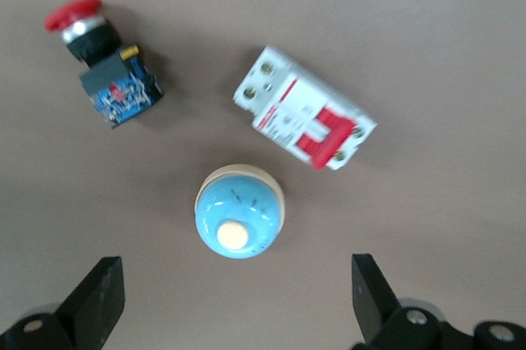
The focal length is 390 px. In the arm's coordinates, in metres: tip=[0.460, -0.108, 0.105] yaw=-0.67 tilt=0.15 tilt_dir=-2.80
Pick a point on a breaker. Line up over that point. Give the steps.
Breaker: pixel (308, 118)
Spot straight below the gripper: (258, 167)
Error right in the image: about 0.031 m
Error up in the image: about 0.050 m
Image right, in the arm's axes = (cos(yaw), sin(yaw)) = (cos(-0.67), sin(-0.67)) = (0.784, -0.621)
Image up, in the arm's axes = (-sin(yaw), cos(yaw)) = (0.621, 0.784)
Move = error right * image right + error up * image up = 0.031 * (0.784, -0.621) + 0.050 * (0.621, 0.784) = (0.055, 0.020) m
New position = tip + move = (0.460, -0.108) + (0.055, 0.020) = (0.515, -0.088) m
Length of the move = sqrt(0.055^2 + 0.020^2) = 0.059 m
Lined up to begin with (within 0.02 m)? 0.059 >= 0.02, so no
